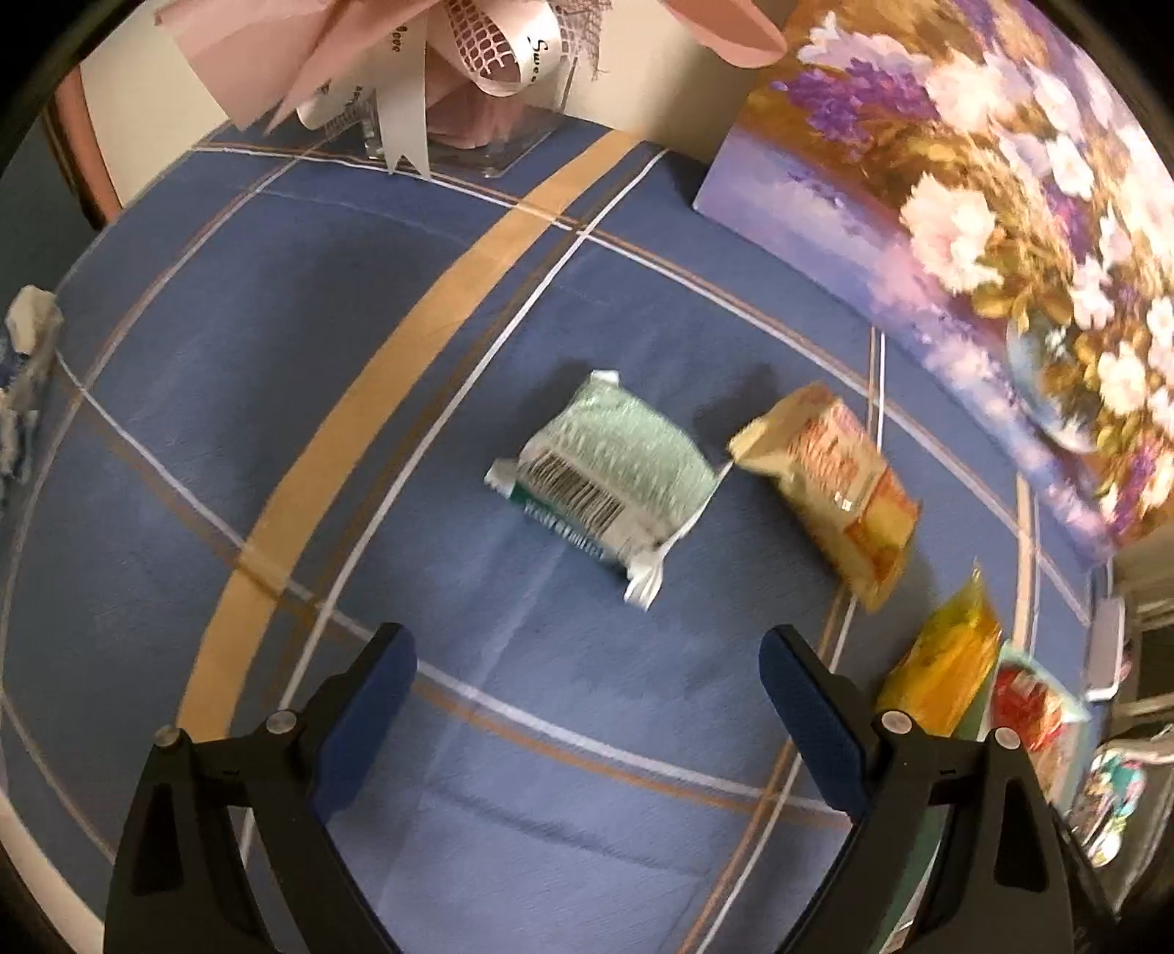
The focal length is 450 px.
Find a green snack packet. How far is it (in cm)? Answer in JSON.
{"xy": [617, 476], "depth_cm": 14.9}
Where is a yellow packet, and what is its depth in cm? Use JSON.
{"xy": [945, 660], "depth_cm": 14.8}
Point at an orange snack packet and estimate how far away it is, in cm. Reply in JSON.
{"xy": [838, 486], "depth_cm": 16.0}
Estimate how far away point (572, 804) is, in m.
0.138
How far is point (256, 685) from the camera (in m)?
0.126
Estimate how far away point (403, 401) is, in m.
0.170
